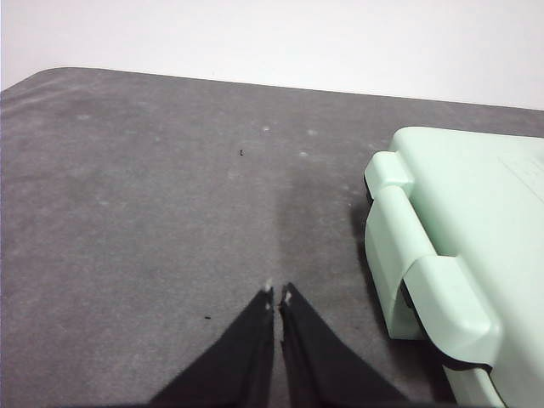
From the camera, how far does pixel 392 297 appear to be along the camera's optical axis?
23.5 cm

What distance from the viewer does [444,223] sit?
0.228m

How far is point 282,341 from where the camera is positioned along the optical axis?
24.7 cm

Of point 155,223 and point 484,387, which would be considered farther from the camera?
point 155,223

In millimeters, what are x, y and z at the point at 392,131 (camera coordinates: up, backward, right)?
(106, -561, 165)

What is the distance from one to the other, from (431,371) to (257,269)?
0.442 feet

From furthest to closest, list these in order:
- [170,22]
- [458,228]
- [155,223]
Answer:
[170,22] > [155,223] > [458,228]

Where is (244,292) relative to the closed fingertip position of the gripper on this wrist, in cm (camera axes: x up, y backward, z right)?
(-3.4, -15.3, -2.5)

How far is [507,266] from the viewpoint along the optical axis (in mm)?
191

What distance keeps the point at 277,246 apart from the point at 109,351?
0.145m

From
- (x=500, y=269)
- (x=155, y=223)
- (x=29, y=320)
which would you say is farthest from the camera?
(x=155, y=223)

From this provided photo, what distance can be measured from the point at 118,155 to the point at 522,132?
59.1 cm

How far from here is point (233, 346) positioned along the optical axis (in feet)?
0.273

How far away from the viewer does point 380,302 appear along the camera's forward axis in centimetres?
26.5

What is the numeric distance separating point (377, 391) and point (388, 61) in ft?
2.280

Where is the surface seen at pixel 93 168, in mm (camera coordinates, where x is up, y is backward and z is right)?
(36, -394, -188)

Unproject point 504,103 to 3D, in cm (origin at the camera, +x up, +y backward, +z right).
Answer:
(18.9, -72.5, 42.2)

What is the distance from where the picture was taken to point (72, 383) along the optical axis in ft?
0.691

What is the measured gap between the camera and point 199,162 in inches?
16.88

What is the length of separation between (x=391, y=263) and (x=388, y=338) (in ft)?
0.183

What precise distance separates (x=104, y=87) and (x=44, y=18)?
160 mm

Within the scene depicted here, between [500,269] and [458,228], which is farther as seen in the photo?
[458,228]

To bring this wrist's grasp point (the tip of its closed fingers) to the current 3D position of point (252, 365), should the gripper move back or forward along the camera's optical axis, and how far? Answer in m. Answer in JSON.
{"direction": "back", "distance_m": 0.044}

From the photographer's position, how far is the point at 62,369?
21.7 centimetres

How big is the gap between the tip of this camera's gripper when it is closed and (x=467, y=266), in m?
0.122

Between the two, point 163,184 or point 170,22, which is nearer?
point 163,184

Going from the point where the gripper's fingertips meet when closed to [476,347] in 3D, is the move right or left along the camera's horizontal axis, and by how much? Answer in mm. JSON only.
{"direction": "right", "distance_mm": 86}
